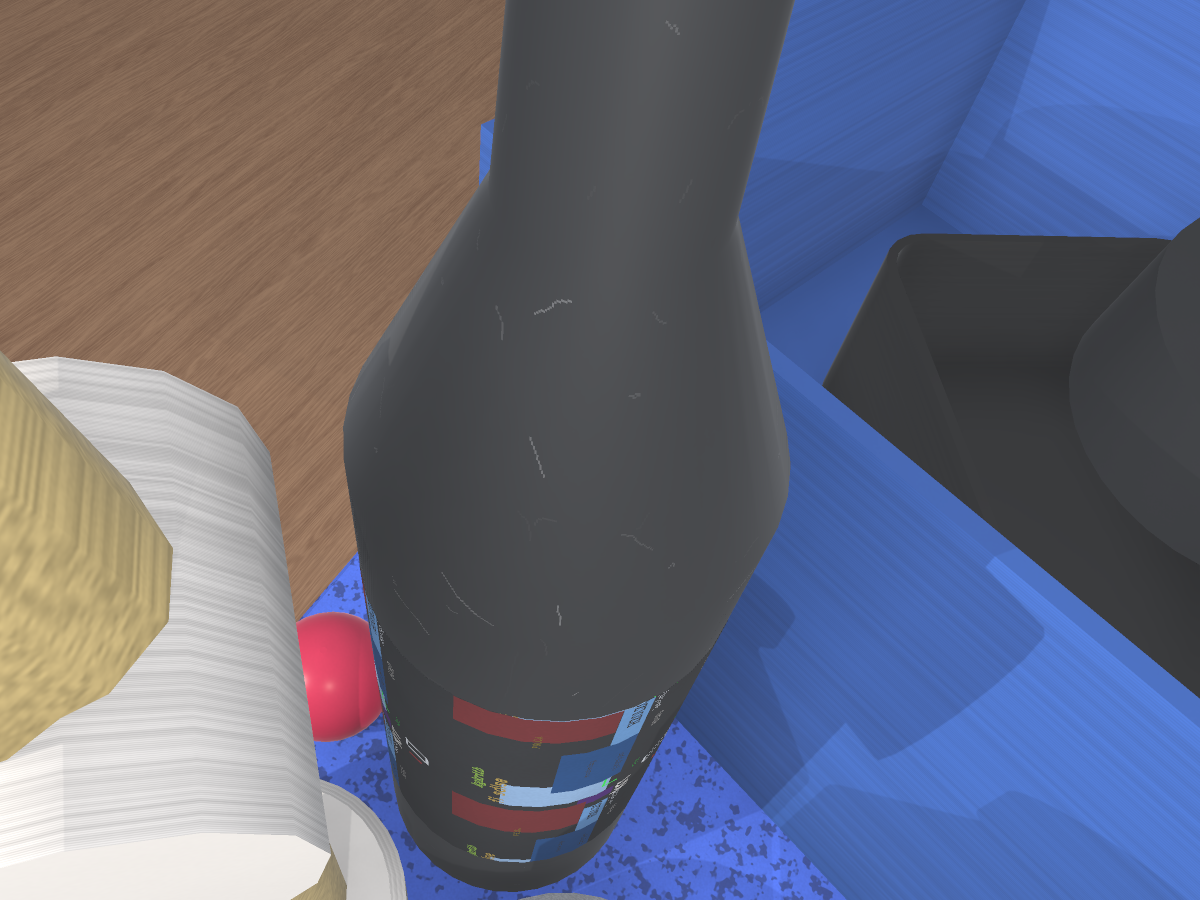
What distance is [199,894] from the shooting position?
113mm

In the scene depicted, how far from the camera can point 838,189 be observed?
1.347 feet

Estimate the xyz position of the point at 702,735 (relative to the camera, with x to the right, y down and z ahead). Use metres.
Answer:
(0.034, 0.095, 0.323)

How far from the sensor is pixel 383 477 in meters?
0.145

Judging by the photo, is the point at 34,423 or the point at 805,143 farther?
the point at 805,143

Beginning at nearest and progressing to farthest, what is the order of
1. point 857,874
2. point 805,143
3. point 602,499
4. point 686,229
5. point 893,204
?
point 686,229
point 602,499
point 857,874
point 805,143
point 893,204

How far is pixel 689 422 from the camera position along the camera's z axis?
12.9 centimetres

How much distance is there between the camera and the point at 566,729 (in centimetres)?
17.7

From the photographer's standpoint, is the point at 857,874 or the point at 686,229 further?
the point at 857,874

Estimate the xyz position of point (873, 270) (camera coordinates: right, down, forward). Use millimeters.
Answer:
(133, -87, 472)

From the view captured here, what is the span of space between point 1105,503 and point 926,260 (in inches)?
5.09

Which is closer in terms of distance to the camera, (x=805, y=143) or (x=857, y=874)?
(x=857, y=874)

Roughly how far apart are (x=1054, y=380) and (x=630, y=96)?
1.314 feet

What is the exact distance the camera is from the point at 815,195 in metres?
0.397

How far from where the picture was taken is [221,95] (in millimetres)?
1483

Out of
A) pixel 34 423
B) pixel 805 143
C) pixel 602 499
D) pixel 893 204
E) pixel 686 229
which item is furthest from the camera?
pixel 893 204

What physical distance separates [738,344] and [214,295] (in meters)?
1.251

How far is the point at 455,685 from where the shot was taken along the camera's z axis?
0.169 metres

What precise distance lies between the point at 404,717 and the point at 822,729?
0.118 metres

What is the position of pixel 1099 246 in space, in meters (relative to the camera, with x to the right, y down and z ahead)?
(0.196, -0.080, 0.382)

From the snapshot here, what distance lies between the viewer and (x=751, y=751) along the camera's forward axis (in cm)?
30.2

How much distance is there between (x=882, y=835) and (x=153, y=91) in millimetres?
1559

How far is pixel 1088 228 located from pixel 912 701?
31.3 centimetres
